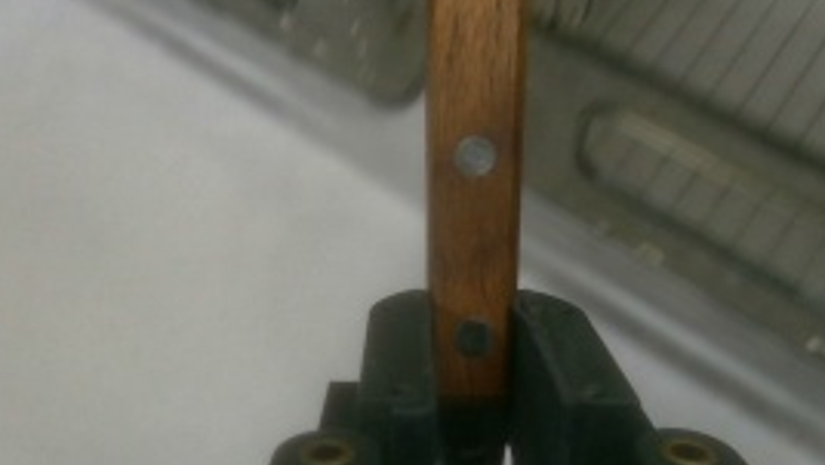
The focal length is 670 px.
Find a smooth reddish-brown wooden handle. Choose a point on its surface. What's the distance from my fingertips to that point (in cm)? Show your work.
Where the fingertips would meet: pixel (464, 338), depth: about 11.2 cm
Smooth reddish-brown wooden handle: pixel (472, 16), depth: about 8.1 cm
Ahead = object depth - fingertip depth = 8.1 - 11.2 = -3.1 cm
Right of the fingertips: about -0.1 cm
Down from the fingertips: about -4.1 cm
Distance = sqrt(ahead^2 + right^2 + down^2) = sqrt((-3.1)^2 + (-0.1)^2 + (-4.1)^2) = 5.1 cm
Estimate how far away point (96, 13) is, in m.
0.261
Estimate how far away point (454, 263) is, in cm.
8.5
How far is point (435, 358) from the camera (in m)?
0.088
